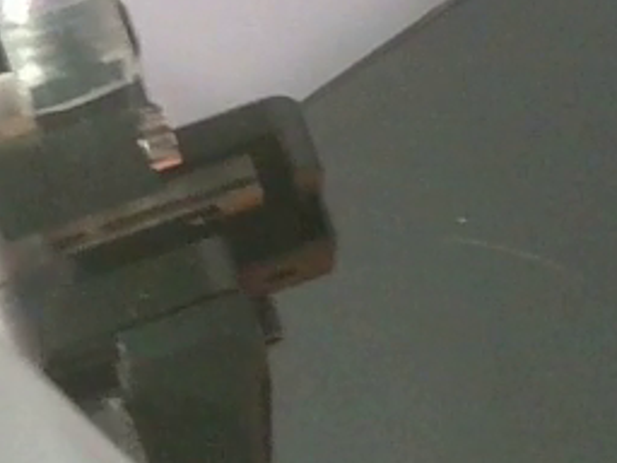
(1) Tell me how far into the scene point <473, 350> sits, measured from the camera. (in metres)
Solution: 0.461 metres
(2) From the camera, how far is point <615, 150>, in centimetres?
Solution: 48.3 centimetres
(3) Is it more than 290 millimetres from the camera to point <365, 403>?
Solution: yep
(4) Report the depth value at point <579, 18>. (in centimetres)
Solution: 55.1 centimetres
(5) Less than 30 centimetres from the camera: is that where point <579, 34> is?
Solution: nope
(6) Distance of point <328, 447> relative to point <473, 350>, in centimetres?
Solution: 7.7 centimetres
